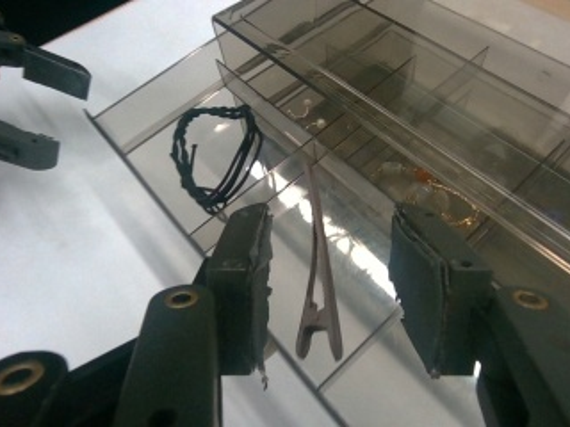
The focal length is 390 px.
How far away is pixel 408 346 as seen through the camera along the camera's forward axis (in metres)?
0.199

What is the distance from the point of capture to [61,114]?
316 mm

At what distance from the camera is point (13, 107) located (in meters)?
0.326

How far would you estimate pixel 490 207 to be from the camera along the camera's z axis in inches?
4.77

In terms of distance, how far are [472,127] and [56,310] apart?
0.282 meters

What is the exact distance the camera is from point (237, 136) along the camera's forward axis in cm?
28.4

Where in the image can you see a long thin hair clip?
(319, 267)

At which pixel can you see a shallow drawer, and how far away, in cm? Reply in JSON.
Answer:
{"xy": [148, 95], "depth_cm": 18.2}

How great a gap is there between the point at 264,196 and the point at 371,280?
0.286ft

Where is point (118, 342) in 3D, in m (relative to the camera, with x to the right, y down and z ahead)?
(-0.093, 0.073, 0.220)

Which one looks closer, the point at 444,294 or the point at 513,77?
the point at 444,294

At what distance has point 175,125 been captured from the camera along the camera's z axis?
0.202 m

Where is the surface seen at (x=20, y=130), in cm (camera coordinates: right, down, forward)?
(-14.9, -4.7, 22.3)

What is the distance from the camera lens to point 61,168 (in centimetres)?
28.9

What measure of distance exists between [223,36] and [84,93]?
0.140m

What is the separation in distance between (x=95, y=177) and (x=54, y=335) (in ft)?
0.365

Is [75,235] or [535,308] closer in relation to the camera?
[535,308]

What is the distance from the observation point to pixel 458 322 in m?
0.074

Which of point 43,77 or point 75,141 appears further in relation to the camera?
point 75,141
